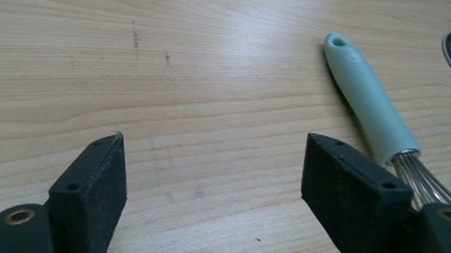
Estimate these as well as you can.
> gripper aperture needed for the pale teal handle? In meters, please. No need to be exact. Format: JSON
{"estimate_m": 0.02}
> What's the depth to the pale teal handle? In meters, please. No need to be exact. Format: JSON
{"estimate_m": 0.18}
